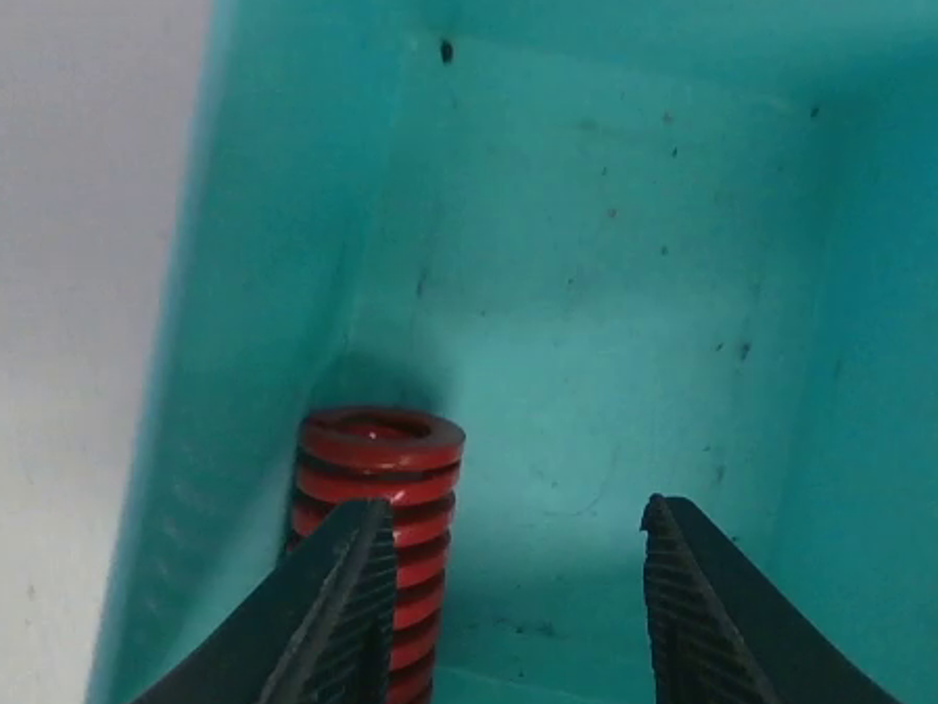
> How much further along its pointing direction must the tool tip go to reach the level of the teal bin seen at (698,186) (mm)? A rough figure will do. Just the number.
79
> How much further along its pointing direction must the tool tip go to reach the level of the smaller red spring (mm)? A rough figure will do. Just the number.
37
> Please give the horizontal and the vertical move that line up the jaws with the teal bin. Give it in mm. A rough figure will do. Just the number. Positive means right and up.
37, 16
